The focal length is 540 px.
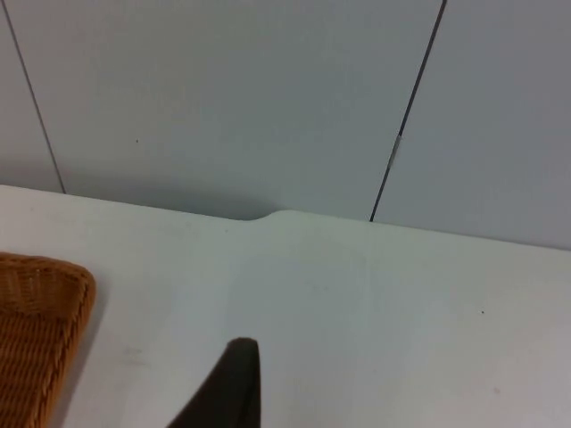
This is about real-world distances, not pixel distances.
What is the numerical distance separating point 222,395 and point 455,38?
0.470 meters

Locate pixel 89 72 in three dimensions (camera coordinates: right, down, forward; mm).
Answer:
(-200, -161, 563)

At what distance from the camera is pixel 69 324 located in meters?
0.503

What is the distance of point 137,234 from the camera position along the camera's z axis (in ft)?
2.149

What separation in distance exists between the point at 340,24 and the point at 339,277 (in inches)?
11.20

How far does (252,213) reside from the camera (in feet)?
2.348

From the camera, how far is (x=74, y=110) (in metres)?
0.607

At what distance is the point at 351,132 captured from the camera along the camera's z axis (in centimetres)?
58.4

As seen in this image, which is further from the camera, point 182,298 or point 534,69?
point 182,298

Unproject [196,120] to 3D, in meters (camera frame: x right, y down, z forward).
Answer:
(-0.096, -0.120, 0.598)

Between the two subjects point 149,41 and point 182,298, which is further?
point 182,298

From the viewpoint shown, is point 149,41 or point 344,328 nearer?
point 149,41

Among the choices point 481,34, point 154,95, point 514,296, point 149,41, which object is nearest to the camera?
point 481,34

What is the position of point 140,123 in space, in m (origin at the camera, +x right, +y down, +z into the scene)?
(-0.161, -0.119, 0.611)

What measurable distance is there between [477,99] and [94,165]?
44.8 cm

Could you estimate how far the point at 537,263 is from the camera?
68.0 cm

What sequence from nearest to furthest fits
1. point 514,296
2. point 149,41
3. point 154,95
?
point 149,41
point 154,95
point 514,296

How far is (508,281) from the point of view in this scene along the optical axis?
658 mm

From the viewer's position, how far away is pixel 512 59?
19.38 inches

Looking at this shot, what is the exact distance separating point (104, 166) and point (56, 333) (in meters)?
0.221

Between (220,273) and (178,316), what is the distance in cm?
7.3

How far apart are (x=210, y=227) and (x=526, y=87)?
379 millimetres

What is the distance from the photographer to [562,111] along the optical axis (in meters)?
0.530
